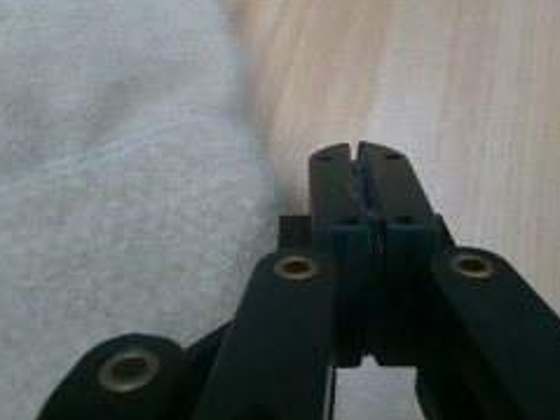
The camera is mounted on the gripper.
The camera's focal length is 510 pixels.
How far is the spot at (544,5) from where the picture was taken?

~14.2 cm.

Say the depth of the spot at (547,235).

~12.4 cm.

Which is farther from the spot the photo was taken from, the spot at (99,327) or the spot at (287,109)?

The spot at (287,109).

Depth estimate for the plain glove at pixel (1,177), please.

~9.7 cm.

What is the depth value of the spot at (540,327)?

~5.9 cm.

Let me know the depth of the spot at (497,327).

~6.0 cm.

